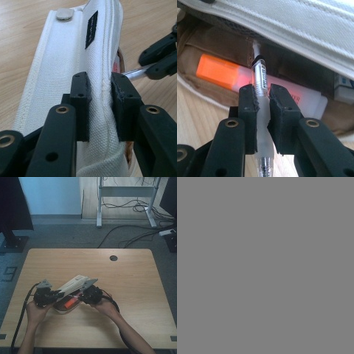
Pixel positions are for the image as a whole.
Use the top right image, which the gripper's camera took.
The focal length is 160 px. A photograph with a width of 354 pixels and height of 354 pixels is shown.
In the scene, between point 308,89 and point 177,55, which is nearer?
point 308,89

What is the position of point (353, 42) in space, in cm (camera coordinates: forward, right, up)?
(9.4, 4.9, 2.6)

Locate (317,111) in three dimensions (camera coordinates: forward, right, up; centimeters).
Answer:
(13.6, 4.2, -1.8)

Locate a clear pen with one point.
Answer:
(260,74)

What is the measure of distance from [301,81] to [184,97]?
4.80 inches

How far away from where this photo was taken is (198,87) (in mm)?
151

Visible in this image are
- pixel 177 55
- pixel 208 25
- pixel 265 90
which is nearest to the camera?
pixel 265 90

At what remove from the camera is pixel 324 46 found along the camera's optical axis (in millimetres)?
97

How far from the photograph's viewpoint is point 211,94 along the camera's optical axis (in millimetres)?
151

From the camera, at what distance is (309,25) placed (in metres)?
0.098

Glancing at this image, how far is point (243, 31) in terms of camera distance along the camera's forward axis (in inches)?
4.84

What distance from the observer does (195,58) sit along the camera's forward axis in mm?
165

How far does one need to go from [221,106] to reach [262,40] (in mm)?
73

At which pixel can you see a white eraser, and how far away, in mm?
(345, 91), 157 mm

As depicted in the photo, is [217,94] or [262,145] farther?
[217,94]

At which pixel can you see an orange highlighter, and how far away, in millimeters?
[220,72], 146 millimeters

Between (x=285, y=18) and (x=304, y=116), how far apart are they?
78mm

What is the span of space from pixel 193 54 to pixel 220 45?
0.104 feet

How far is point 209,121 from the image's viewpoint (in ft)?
0.487

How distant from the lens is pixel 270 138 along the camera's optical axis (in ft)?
0.278
